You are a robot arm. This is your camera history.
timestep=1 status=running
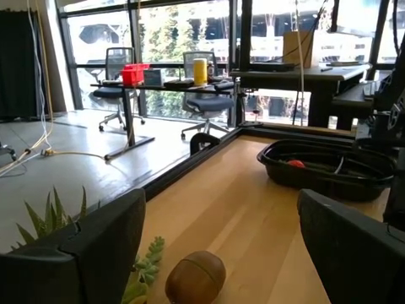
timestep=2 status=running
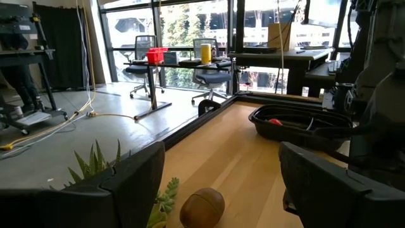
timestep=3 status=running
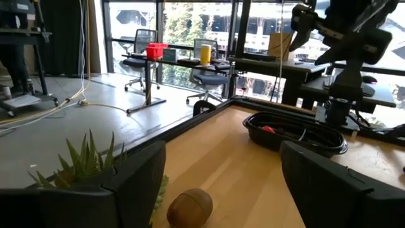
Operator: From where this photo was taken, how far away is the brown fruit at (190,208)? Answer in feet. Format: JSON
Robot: {"answer_ft": 0.8}
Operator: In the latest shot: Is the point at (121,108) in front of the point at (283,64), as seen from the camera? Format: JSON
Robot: {"answer": false}
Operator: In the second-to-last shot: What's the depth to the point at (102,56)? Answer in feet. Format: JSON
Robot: {"answer_ft": 13.0}
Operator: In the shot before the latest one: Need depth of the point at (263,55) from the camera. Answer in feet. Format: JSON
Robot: {"answer_ft": 3.4}
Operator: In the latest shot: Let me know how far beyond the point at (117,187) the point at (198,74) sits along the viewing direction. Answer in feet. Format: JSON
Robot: {"answer_ft": 9.1}
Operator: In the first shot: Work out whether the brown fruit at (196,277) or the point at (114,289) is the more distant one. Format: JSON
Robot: {"answer": "brown fruit at (196,277)"}
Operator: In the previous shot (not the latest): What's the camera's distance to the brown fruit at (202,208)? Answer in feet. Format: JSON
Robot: {"answer_ft": 0.8}
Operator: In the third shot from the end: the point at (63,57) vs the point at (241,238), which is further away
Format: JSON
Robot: {"answer": "point at (63,57)"}
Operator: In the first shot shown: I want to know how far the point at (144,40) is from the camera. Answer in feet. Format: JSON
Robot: {"answer_ft": 11.5}
